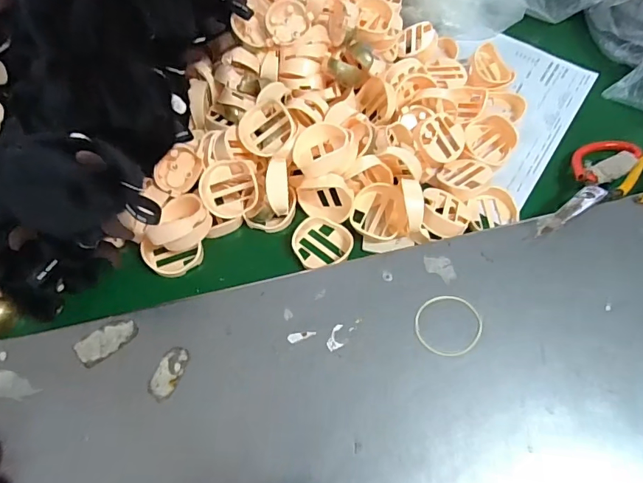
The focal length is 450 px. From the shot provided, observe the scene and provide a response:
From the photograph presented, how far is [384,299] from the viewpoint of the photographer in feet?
1.322

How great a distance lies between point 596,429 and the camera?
0.353 meters

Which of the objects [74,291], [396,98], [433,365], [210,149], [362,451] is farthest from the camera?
[396,98]

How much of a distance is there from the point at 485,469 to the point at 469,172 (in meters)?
0.286

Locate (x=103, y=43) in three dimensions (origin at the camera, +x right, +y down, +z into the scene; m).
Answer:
(-0.164, -0.149, 0.340)

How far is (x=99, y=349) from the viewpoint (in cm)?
37.2

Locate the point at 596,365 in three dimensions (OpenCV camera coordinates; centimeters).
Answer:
(22.9, 10.3, 37.6)

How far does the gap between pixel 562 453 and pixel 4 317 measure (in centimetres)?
48.0

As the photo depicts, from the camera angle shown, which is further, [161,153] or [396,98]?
[396,98]

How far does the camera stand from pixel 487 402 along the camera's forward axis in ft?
1.189

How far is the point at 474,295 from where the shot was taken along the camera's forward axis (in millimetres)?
404

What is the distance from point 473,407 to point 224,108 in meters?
0.381

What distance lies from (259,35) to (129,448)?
16.74 inches

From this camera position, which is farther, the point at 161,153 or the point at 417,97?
the point at 417,97

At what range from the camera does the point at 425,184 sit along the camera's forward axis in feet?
1.609

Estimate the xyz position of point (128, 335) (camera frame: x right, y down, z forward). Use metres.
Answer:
(-0.162, 0.079, 0.380)

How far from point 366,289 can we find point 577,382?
186mm

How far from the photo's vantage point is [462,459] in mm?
343

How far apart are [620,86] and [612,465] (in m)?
0.454

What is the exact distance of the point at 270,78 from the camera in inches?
20.12

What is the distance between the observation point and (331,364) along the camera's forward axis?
0.371 metres

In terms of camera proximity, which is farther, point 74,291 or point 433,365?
point 74,291

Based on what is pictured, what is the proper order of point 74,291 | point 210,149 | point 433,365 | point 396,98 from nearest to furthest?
1. point 433,365
2. point 74,291
3. point 210,149
4. point 396,98
